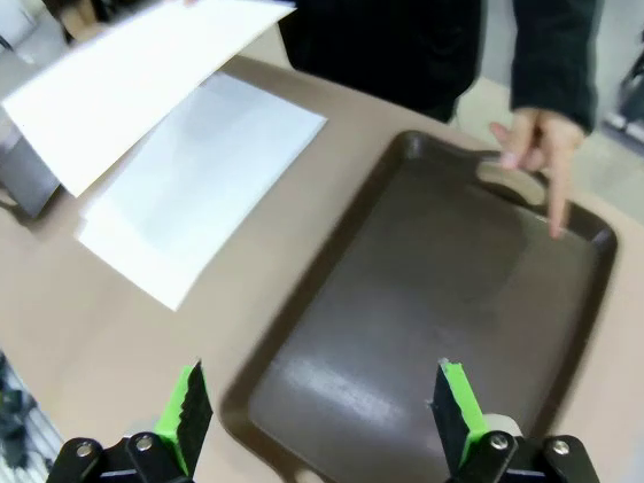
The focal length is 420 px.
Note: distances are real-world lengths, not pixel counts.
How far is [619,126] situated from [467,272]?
5.441 feet

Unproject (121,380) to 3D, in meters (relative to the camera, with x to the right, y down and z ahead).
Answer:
(-0.234, 0.161, 0.425)

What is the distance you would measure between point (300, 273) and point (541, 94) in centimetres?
30.8

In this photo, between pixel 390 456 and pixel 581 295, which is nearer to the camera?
pixel 390 456

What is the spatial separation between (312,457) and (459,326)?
0.19m

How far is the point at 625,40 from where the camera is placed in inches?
67.35

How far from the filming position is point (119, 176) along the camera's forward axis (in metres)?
0.55

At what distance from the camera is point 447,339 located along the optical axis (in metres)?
0.38

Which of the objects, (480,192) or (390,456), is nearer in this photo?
(390,456)

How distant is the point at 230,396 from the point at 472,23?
0.61 meters

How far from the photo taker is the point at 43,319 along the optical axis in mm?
479

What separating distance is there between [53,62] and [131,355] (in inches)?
119.76

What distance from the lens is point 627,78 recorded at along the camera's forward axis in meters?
1.51

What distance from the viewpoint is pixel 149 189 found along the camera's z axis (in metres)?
0.53

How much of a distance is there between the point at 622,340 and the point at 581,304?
67mm

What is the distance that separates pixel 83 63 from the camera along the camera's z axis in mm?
409

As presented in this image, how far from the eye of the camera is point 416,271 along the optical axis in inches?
16.49

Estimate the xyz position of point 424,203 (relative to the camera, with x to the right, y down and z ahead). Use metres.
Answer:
(0.113, -0.042, 0.451)

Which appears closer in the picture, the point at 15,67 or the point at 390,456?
the point at 390,456

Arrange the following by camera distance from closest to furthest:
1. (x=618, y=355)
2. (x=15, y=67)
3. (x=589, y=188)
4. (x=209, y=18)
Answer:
(x=618, y=355) → (x=209, y=18) → (x=589, y=188) → (x=15, y=67)

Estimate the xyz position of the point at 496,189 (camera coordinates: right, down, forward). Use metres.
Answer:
(0.199, -0.059, 0.442)

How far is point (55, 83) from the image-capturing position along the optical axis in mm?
391

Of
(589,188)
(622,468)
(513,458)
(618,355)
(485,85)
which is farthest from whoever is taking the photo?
(485,85)
